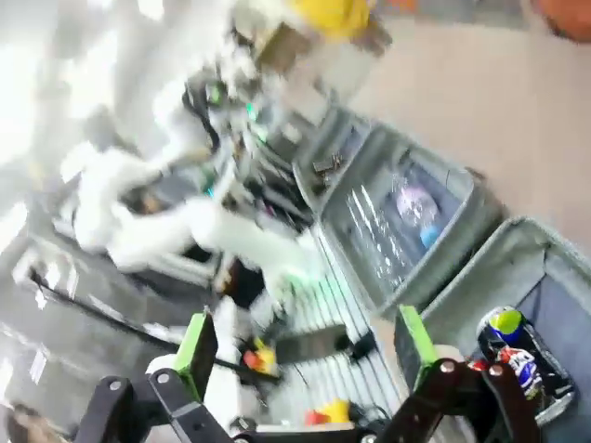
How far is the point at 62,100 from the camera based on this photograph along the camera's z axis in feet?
8.056

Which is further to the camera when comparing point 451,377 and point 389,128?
point 389,128

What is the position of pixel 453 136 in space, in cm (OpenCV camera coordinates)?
(28.0, -15.1, 54.3)

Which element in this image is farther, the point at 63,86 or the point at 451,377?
the point at 63,86

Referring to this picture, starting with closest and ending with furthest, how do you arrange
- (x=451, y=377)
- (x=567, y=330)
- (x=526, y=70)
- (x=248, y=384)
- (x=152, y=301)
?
1. (x=451, y=377)
2. (x=567, y=330)
3. (x=526, y=70)
4. (x=248, y=384)
5. (x=152, y=301)

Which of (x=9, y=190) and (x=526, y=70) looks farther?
(x=9, y=190)

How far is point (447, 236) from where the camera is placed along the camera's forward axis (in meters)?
0.359

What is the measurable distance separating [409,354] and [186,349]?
8.7 cm

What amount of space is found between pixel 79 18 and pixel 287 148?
210.0 cm

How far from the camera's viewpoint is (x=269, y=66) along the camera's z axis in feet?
7.945

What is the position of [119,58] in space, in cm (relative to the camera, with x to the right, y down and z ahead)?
(-203.9, -190.5, 321.8)

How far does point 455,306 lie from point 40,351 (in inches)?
129.10

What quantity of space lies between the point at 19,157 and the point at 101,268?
1.354m

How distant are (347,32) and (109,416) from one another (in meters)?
2.570

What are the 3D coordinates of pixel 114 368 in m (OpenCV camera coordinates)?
(-1.635, 1.317, 2.536)

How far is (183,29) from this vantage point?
4400 mm

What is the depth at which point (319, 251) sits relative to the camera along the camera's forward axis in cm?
103.0

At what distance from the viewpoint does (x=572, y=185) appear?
309mm

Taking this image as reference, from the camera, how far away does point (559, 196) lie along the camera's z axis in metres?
0.322

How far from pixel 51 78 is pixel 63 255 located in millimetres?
1674

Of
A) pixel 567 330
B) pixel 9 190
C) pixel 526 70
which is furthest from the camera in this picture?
pixel 9 190

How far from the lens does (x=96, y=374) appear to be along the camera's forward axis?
2.453 m

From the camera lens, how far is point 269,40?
2315mm
